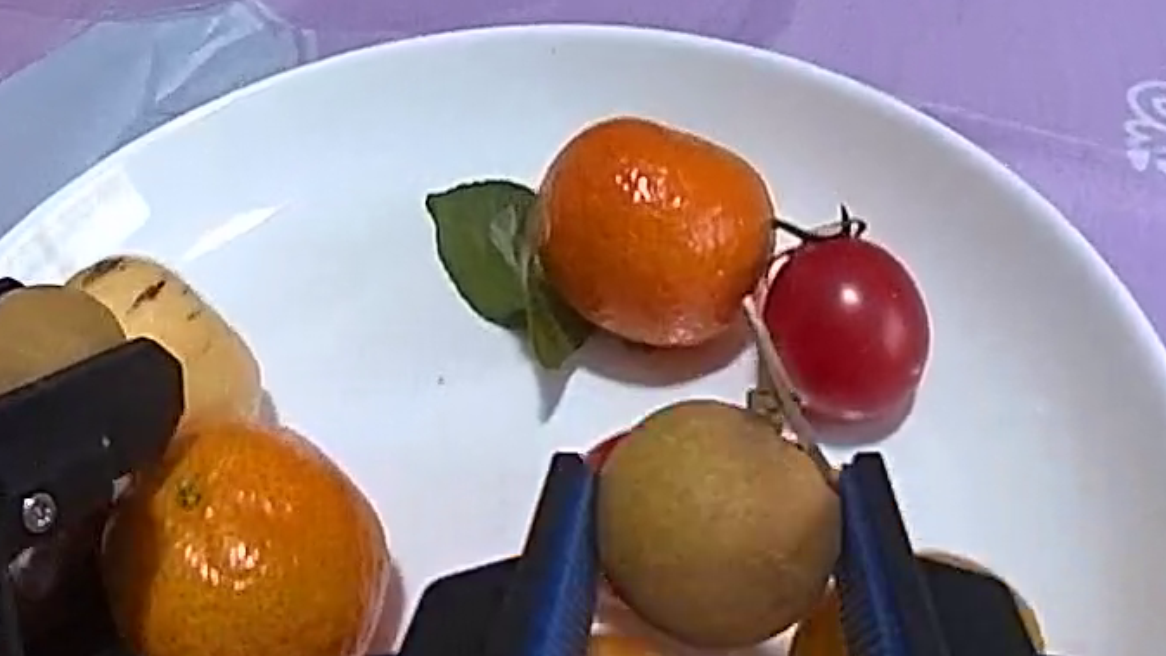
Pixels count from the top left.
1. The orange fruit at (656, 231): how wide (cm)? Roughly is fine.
4 centimeters.
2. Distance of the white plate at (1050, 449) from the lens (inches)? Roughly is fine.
7 inches.
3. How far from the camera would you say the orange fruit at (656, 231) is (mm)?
187 millimeters.
